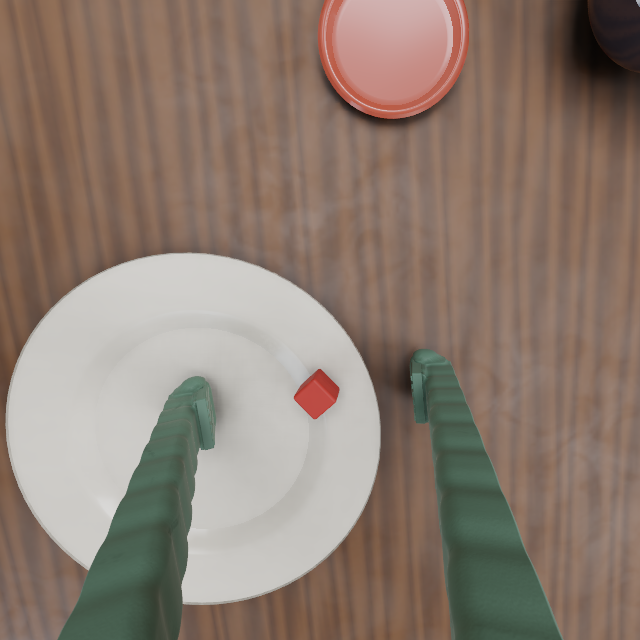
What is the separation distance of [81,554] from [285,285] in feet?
0.82

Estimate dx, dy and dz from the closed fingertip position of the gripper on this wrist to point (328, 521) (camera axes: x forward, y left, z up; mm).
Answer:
(1, -12, -98)

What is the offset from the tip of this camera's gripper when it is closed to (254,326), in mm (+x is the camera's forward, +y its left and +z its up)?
(-16, 39, 46)

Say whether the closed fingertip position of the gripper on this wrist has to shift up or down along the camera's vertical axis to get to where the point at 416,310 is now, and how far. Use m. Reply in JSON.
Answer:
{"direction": "up", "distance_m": 0.057}

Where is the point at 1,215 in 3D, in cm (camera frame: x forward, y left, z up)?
(21.4, 21.9, 7.2)

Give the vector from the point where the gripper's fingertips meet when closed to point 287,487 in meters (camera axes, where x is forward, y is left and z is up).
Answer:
(0.009, 0.019, -0.077)

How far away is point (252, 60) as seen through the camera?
0.669 ft

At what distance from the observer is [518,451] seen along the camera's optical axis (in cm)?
24.2

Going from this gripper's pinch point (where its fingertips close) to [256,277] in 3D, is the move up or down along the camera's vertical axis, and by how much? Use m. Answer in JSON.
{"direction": "up", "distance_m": 0.078}

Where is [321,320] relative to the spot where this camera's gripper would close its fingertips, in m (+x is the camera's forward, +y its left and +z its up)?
(-0.019, -0.007, 0.050)

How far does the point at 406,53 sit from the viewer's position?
20.0 cm

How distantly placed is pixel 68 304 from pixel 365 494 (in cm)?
24.2

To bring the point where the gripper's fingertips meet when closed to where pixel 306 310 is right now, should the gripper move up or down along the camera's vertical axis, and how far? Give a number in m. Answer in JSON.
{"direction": "up", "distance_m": 0.057}

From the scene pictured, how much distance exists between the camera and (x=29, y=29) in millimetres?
200

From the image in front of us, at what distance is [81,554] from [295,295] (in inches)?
9.75

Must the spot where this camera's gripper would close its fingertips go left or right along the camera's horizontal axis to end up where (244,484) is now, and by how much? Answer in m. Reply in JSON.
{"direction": "left", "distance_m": 0.052}

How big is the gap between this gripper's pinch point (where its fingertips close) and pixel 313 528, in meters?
0.10

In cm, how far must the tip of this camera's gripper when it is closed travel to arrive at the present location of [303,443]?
4.3

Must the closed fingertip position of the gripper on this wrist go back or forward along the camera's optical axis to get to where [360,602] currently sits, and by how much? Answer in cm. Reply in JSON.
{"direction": "forward", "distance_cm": 2.9}

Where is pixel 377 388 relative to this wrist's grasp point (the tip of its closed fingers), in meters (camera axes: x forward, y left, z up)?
(0.006, -0.049, -0.001)
